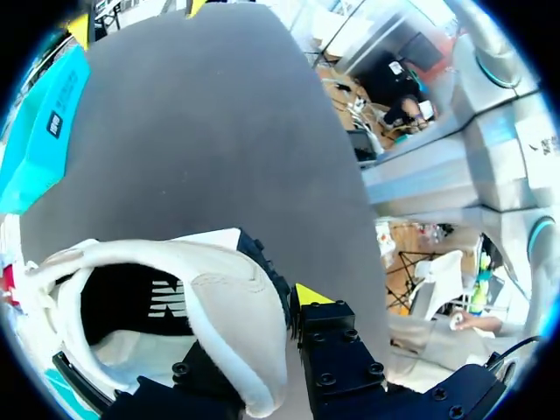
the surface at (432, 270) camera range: 38.6 inches
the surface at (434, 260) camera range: 37.5 inches
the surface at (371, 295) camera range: 14.2 inches
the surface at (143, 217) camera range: 9.5 inches
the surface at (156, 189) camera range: 9.9 inches
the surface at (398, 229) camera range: 56.4 inches
